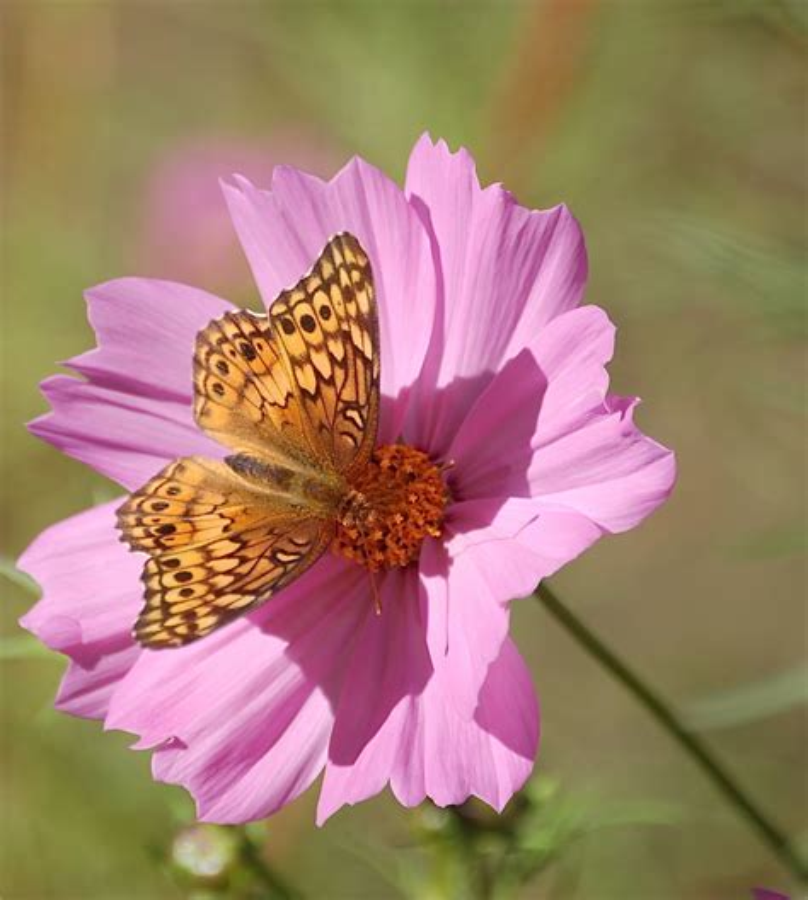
Q1. i need the depth for the pink cosmos flower seen at (321,628)
(Unit: centimeters)
A1. 24.8

Q2. Quick check: width of the pink cosmos flower seen at (321,628) (centimeters)?
A2. 7.9

Q3. So how long's the butterfly seen at (271,455) (centimeters)?
A3. 5.0

Q4. What's the depth to the butterfly seen at (271,455) (centimeters)?
A4. 24.5

